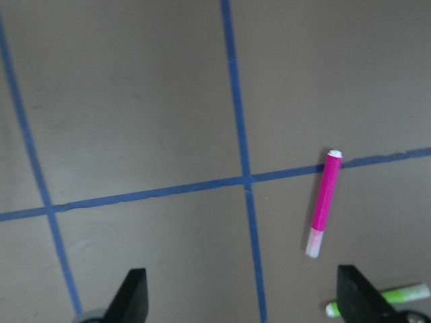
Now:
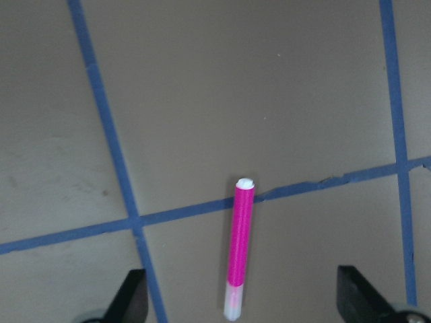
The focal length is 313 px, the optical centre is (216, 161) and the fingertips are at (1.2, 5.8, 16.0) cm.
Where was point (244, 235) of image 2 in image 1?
[330, 192]
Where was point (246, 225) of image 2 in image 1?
[333, 184]
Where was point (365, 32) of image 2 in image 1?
out of view
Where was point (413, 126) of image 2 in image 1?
out of view
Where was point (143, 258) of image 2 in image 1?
[249, 207]
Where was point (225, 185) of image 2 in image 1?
[319, 154]
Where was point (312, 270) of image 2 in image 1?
[376, 224]
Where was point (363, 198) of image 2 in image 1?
[419, 170]
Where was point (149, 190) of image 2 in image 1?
[261, 155]
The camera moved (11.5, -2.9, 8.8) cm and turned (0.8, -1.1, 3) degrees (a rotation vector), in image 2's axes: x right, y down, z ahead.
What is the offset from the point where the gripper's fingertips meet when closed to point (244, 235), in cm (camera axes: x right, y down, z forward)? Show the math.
Same point in image 1: (330, 192)
Lens distortion: small
Corrected for the turn = (330, 192) rotated by (-0.8, 1.1, -3) degrees = (339, 190)
Parallax in x = 339 − 244 = 95 px
Pixels from centre = 339 − 216 = 123 px
Depth = (focal length × move right − pixels from centre × move ahead) / parallax = (313 × 11.5 − 123 × 8.8) / 95 = (3599.5 − 1082.4) / 95 = 2517.1 / 95 = 26.5 cm
Right of the camera = (x − centre x) × depth / focal length = (244 − 216) × 26.5 / 313 = 2.4 cm
Down from the camera = (y − centre y) × depth / focal length = (235 − 161) × 26.5 / 313 = 6.3 cm
From the fingertips = (right, down, depth) − fingertips = (2.4, 6.3, 26.5) − (1.2, 5.8, 16.0) = (1.2, 0.5, 10.5) cm
If I closed now, would that point be between the fingertips? no
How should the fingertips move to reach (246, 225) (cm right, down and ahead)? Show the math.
Same point in image 1: (333, 184)
Lens distortion: small
Corrected for the turn = (333, 184) rotated by (-0.8, 1.1, -3) degrees = (341, 182)
Parallax in x = 341 − 246 = 95 px
Pixels from centre = 341 − 216 = 125 px
Depth = (focal length × move right − pixels from centre × move ahead) / parallax = (313 × 11.5 − 125 × 8.8) / 95 = (3599.5 − 1100) / 95 = 2499.5 / 95 = 26.3 cm
Right of the camera = (x − centre x) × depth / focal length = (246 − 216) × 26.3 / 313 = 2.5 cm
Down from the camera = (y − centre y) × depth / focal length = (225 − 161) × 26.3 / 313 = 5.4 cm
From the fingertips = (right, down, depth) − fingertips = (2.5, 5.4, 26.3) − (1.2, 5.8, 16.0) = (1.3, -0.4, 10.3) cm
If I closed now, would that point be between the fingertips? no
